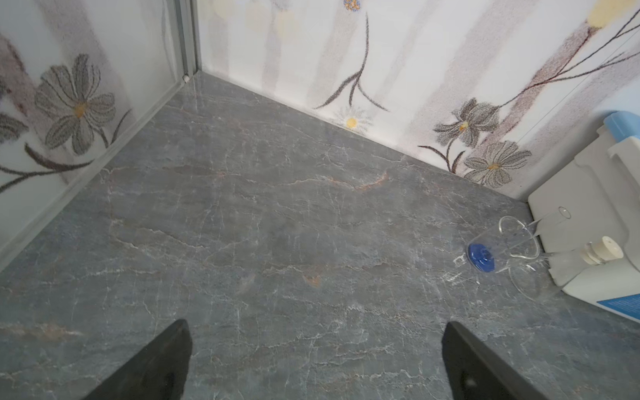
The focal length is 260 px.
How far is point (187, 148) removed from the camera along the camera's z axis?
0.349 meters

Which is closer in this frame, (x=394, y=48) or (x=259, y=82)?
(x=394, y=48)

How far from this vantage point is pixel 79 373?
21.0 cm

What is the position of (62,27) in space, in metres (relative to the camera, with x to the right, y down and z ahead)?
(-0.250, -0.156, 0.237)

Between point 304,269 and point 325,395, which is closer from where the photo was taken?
point 325,395

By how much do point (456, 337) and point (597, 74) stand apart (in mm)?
508

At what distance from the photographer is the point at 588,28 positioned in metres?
0.344

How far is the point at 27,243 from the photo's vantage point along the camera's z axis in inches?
9.51

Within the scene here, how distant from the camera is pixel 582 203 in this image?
417mm

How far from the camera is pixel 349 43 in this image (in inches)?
15.82

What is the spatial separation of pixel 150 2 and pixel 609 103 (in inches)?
26.62

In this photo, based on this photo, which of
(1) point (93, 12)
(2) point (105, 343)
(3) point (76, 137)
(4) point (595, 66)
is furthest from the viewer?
(4) point (595, 66)

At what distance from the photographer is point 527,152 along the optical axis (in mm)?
482

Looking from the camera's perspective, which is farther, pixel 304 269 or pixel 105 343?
pixel 304 269

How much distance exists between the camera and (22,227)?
0.882ft

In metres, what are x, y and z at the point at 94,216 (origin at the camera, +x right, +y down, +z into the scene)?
(-0.241, 0.016, 0.271)

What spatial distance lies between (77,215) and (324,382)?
0.982 ft

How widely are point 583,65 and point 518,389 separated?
50.5 centimetres

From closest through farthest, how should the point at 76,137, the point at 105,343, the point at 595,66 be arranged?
the point at 105,343
the point at 76,137
the point at 595,66

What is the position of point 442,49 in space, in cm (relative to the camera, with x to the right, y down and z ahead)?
(18.4, -21.4, 38.7)

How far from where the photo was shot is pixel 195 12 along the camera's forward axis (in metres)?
0.389

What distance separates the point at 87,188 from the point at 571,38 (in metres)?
0.640

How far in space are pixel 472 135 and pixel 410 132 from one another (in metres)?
0.108
